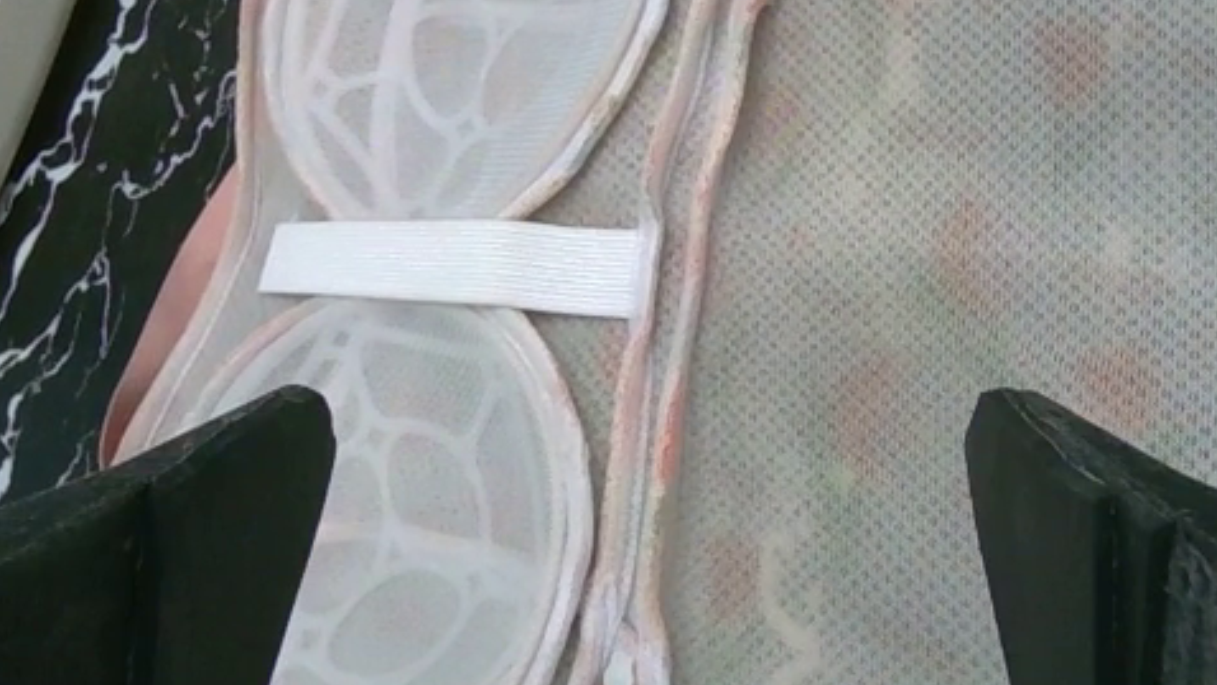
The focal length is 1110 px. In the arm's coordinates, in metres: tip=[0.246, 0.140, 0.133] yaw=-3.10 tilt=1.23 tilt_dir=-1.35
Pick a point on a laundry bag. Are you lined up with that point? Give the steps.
Laundry bag: at (1129, 222)
Where the gripper would land, going straight down: (897, 496)
Error right in the image ≈ 0.056 m
Error up in the image ≈ 0.056 m
Image right, in the arm's axes = (cos(yaw), sin(yaw)) = (cos(-3.10), sin(-3.10)) = (-0.999, -0.042)
Image up, in the arm's axes = (-sin(yaw), cos(yaw)) = (0.042, -0.999)
Move = error right × image right + error up × image up = 0.056 × (-0.999, -0.042) + 0.056 × (0.042, -0.999) = (-0.054, -0.058) m
New position = tip + move = (0.246, 0.140) + (-0.054, -0.058) = (0.192, 0.082) m
Length of the move = √((-0.054)² + (-0.058)²) = 0.079 m
Lined up (within 0.02 m)? 0.079 ≥ 0.02, so no
